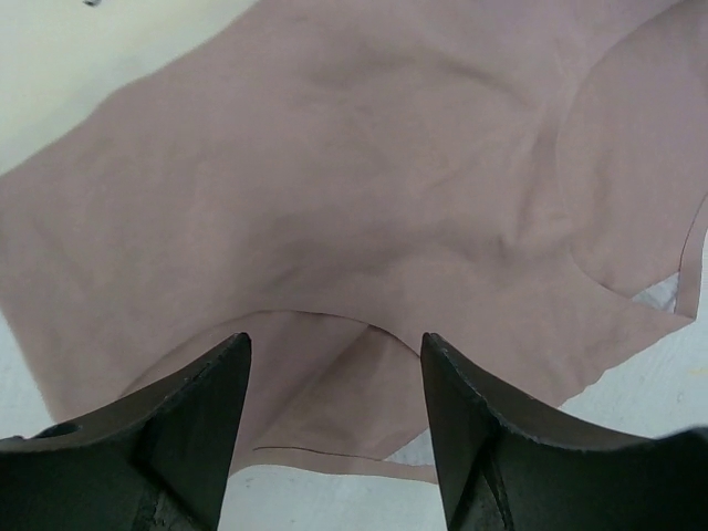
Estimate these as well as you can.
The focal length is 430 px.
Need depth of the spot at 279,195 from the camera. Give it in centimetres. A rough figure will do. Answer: From the lens, the spot at 279,195 is about 17 cm away.
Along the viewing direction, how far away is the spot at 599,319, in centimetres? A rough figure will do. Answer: The z-distance from the camera to the spot at 599,319 is 20 cm.
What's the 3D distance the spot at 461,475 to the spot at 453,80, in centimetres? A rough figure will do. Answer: The direct distance between the spot at 461,475 and the spot at 453,80 works out to 14 cm.
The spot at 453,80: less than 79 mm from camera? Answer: no
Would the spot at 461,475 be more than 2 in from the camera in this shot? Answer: yes
